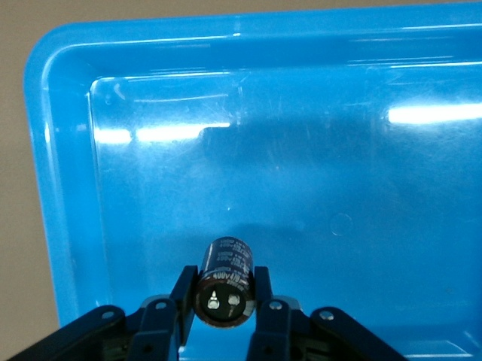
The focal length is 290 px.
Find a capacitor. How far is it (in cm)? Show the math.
Location: (224, 280)
Endpoints: (197, 282), (254, 282)
Size in pixels = 254 - 197 = 57 px
True size ≈ 2.7 cm
Depth = focal length × true size / size in pixels = 290 × 2.7 / 57 = 13.7 cm
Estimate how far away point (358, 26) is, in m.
0.164
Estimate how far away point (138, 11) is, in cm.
19.1
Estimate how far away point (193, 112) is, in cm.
19.9
